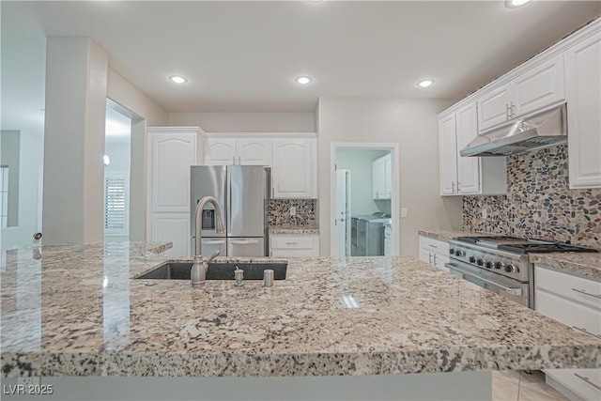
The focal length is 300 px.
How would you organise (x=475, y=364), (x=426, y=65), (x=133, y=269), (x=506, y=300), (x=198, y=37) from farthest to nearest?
(x=426, y=65), (x=198, y=37), (x=133, y=269), (x=506, y=300), (x=475, y=364)

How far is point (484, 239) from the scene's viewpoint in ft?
9.02

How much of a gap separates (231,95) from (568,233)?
359cm

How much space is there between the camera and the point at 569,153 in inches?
79.1

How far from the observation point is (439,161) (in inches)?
147

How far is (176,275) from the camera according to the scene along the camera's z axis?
1.56 m

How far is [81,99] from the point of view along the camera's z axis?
7.77ft

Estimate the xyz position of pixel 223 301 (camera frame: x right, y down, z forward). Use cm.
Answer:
(-23, 31, 91)

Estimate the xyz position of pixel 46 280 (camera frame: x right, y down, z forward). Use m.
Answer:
(-0.99, 0.31, 1.16)

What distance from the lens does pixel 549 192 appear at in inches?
100

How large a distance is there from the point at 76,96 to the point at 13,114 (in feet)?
10.7

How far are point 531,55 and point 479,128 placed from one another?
0.71 m

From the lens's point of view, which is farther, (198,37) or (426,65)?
(426,65)

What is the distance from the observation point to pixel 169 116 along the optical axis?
171 inches

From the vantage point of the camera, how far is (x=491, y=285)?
7.59 ft

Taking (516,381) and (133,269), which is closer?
(133,269)

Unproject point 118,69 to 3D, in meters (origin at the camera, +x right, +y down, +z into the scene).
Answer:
(-1.78, -1.28, 2.92)

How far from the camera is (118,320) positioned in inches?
29.9

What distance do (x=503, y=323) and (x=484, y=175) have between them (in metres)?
2.65

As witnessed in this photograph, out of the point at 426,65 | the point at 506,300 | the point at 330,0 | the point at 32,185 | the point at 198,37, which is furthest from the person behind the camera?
the point at 32,185

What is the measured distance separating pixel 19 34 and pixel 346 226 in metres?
5.09

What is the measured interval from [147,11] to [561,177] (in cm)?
339

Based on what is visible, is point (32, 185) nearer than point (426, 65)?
No
